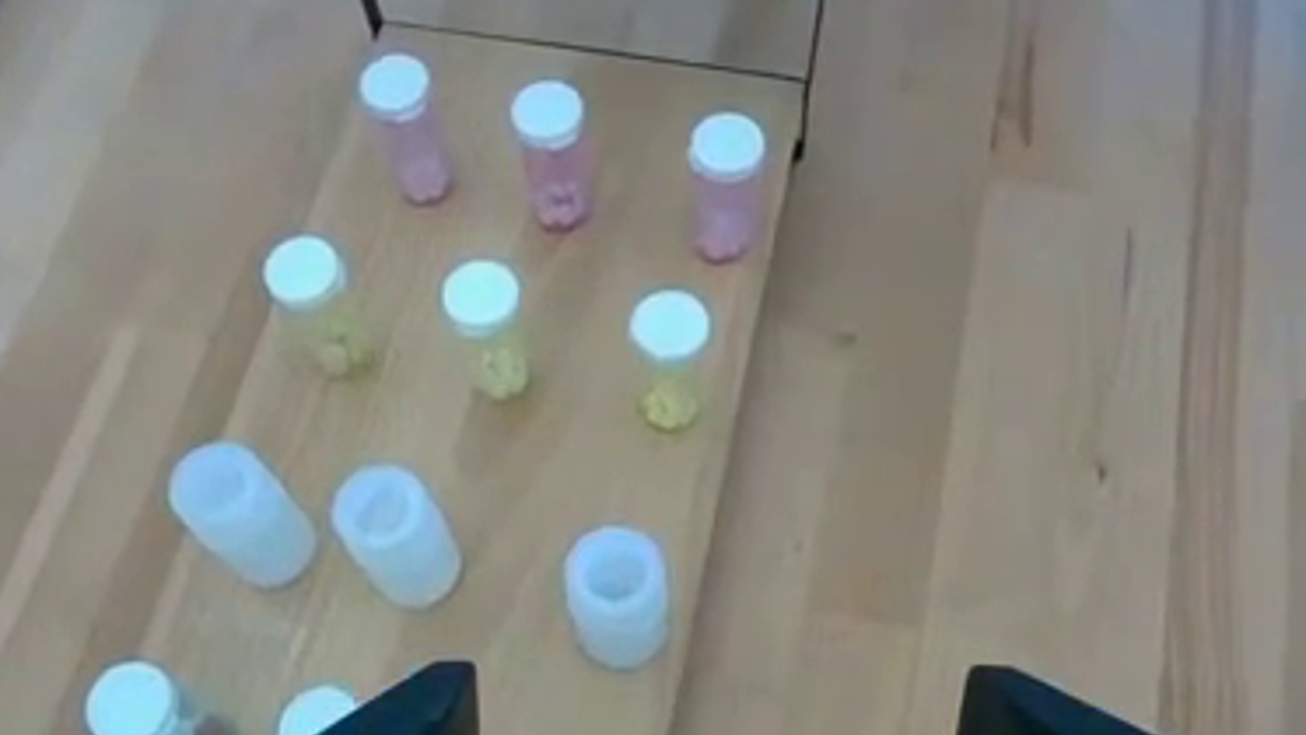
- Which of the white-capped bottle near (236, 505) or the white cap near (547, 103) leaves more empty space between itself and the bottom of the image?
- The white cap
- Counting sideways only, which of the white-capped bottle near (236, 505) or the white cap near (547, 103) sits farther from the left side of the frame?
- The white cap
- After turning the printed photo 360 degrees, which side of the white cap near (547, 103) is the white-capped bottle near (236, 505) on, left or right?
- Left
